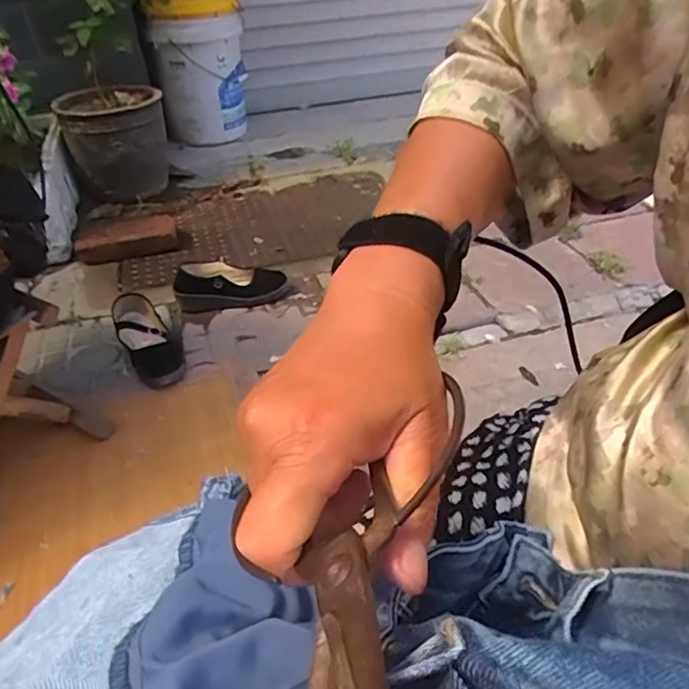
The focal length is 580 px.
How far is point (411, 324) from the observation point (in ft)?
0.796

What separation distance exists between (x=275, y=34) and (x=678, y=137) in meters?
2.096

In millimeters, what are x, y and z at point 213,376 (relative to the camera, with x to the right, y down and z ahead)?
(-234, 57, 1029)

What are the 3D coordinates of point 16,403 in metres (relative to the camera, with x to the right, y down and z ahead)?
(-0.482, 0.087, 0.846)

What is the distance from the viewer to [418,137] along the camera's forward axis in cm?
32.2

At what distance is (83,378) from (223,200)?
79.7cm

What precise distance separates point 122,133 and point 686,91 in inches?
60.75

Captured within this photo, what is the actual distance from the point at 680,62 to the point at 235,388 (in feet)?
2.855

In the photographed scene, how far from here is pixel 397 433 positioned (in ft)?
0.699

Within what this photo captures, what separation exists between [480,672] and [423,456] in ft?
0.249

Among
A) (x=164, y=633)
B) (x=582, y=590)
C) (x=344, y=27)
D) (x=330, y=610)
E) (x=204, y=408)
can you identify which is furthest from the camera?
(x=344, y=27)

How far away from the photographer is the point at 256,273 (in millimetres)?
1214

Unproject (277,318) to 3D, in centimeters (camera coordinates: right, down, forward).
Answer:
(-13.8, -5.3, 118.8)

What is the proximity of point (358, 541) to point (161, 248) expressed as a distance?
1346 millimetres

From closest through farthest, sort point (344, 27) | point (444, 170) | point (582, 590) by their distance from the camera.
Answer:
1. point (582, 590)
2. point (444, 170)
3. point (344, 27)

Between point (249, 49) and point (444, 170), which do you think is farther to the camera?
point (249, 49)

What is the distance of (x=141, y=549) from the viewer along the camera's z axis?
0.349m

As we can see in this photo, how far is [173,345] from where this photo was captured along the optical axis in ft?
3.483

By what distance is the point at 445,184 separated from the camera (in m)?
0.284

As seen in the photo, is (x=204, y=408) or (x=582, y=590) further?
(x=204, y=408)

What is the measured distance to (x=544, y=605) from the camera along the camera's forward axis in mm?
287

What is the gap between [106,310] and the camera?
123.1 centimetres

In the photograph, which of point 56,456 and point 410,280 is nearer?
point 410,280
